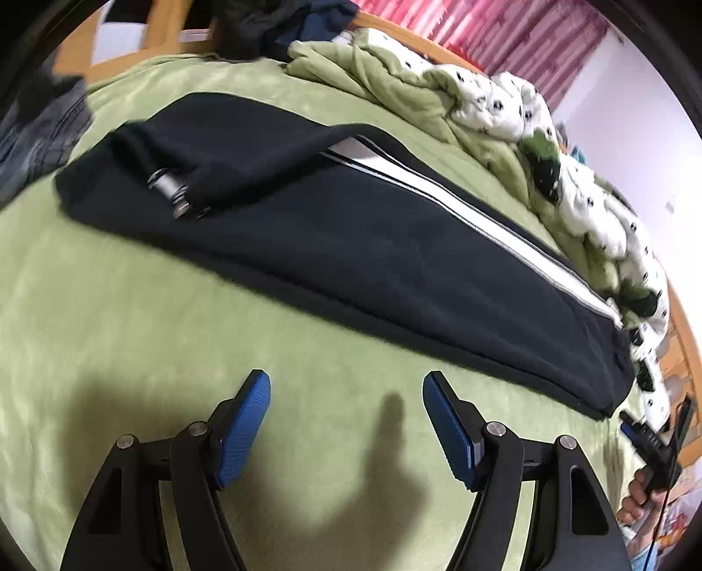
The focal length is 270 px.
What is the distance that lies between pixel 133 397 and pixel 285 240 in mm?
111

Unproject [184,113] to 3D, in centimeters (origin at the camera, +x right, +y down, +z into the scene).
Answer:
(-16.6, -19.6, 18.5)

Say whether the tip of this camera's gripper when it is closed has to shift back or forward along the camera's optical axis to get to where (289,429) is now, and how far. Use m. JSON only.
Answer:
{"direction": "back", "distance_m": 0.023}

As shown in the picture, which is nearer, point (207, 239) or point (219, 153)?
point (207, 239)

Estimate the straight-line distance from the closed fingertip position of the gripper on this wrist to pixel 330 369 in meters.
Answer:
0.009

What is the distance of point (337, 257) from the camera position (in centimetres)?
15.0

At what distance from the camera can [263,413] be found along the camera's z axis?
0.320 ft

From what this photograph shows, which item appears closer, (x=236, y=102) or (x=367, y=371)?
(x=367, y=371)

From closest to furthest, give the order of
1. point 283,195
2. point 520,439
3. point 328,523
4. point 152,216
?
point 520,439
point 328,523
point 152,216
point 283,195

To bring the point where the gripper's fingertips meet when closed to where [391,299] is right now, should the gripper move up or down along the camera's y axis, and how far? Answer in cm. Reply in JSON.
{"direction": "up", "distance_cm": 3.8}

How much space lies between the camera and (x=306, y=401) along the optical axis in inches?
4.65

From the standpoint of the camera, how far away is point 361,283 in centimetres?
14.8

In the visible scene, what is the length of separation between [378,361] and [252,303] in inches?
2.92

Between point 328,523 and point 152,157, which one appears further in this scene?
point 152,157

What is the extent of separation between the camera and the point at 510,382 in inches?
7.16

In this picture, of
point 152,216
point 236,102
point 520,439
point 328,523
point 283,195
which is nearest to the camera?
point 520,439

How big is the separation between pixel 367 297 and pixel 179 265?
10.6 cm

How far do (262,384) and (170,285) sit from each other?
0.242 ft

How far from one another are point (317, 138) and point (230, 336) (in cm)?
15.4

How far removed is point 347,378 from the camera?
0.13 meters

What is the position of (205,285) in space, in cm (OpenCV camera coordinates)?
(-7.5, -1.0, 12.7)

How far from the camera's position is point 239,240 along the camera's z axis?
0.13 m

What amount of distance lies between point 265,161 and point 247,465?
168mm

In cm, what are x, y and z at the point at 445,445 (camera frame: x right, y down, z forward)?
(3.5, 5.1, 8.4)

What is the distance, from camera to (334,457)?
10.8 cm

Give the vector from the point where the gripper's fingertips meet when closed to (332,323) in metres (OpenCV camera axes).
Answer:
(-0.008, -0.025, 0.016)

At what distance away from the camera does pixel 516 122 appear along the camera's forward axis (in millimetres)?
444
